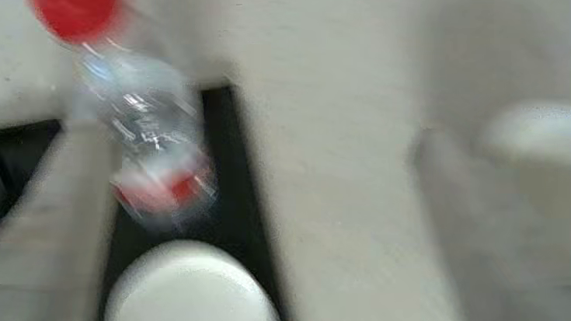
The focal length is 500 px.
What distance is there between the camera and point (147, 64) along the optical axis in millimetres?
213

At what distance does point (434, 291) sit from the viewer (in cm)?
33.1

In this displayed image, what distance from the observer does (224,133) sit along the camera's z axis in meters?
0.362

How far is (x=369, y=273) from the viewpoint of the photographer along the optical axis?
13.10 inches

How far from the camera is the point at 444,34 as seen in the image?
416 mm

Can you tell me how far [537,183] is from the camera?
372mm

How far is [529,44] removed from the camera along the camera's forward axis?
419 mm

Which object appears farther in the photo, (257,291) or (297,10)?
(297,10)

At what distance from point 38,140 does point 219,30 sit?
0.163 meters

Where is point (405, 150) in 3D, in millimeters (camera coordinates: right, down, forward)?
(84, -7, 371)

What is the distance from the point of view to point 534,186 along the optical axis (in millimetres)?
370

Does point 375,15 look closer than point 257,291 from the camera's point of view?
No

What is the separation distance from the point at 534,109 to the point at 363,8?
0.151 metres

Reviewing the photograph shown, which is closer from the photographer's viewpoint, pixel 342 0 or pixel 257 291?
pixel 257 291

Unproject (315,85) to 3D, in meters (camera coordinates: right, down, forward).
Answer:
(0.020, -0.057, 0.388)

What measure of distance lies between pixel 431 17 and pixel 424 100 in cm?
7.8

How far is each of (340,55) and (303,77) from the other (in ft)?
0.117

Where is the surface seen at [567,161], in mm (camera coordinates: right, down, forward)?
(199, 1, 381)

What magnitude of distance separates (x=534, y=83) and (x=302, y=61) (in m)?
0.177

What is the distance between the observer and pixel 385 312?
12.72 inches

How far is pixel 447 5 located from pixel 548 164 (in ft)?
0.490
